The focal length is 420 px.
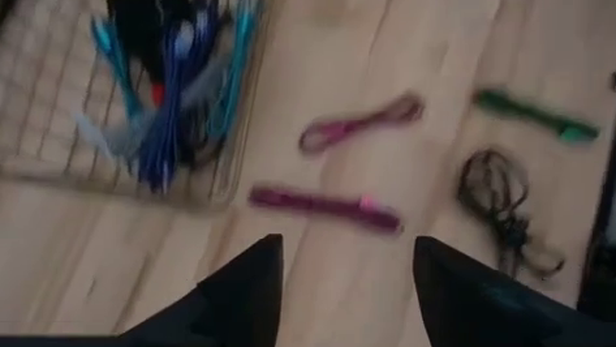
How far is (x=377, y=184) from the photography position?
1.591 ft

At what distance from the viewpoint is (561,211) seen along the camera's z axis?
509 millimetres

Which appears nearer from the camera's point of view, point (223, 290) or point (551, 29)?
point (223, 290)

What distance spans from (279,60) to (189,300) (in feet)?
1.492

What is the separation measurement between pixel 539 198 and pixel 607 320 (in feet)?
0.497

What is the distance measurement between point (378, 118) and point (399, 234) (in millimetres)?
137

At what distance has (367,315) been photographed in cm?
45.8

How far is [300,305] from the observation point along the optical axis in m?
0.451

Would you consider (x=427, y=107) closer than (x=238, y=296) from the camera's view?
No

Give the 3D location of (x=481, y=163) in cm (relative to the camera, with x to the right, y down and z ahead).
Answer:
(20.8, -1.2, 50.3)

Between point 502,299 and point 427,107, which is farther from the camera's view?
point 427,107

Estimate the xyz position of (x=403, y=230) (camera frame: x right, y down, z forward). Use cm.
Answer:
(10.9, 6.5, 47.9)

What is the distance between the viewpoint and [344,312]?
0.456 meters

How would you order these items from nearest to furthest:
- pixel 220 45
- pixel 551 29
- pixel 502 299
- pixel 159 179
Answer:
pixel 502 299, pixel 159 179, pixel 220 45, pixel 551 29

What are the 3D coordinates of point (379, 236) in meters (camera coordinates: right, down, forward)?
(0.081, 0.072, 0.475)

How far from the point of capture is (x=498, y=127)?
0.518m

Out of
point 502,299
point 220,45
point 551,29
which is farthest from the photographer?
point 551,29

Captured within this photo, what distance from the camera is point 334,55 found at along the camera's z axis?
1.663ft

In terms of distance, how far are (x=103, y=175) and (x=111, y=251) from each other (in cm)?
8.0

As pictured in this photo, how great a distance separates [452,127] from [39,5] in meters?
0.491

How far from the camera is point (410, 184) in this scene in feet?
1.608

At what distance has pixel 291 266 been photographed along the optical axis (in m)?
0.457

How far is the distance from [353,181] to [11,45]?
1.319ft
